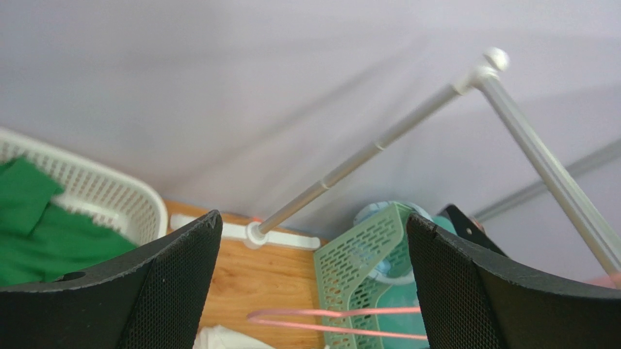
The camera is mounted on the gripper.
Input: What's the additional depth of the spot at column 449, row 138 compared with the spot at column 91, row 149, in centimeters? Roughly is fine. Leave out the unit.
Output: 13
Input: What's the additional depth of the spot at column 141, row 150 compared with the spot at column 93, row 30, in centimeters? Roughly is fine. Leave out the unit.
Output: 16
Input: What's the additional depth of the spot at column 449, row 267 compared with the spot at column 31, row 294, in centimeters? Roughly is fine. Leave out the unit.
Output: 5
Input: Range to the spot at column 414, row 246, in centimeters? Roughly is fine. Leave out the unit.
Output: 13
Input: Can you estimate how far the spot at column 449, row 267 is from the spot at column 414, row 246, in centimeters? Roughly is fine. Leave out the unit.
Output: 3
